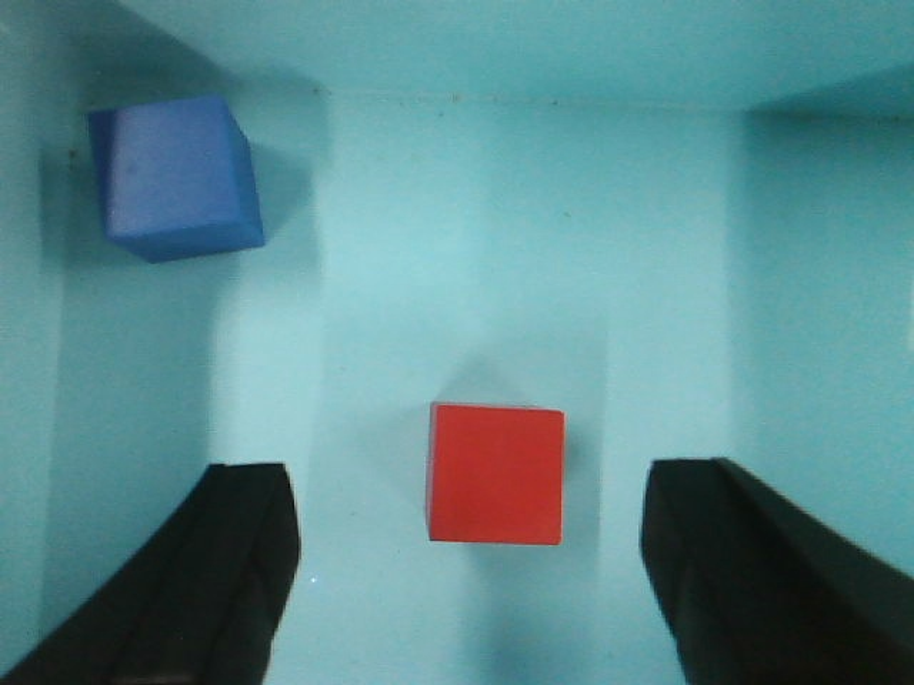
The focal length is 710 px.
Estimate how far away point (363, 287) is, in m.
0.230
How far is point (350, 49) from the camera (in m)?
0.207
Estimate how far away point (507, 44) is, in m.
0.205
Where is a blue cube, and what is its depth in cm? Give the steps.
Location: (176, 177)
Endpoints: (165, 101), (187, 257)
Apparent size = sqrt((187 - 165)**2 + (257 - 101)**2) = 158 px
Actual size ~ 4.5 cm
Depth = focal length * actual size / apparent size = 710 * 4.5 / 158 = 20.2 cm
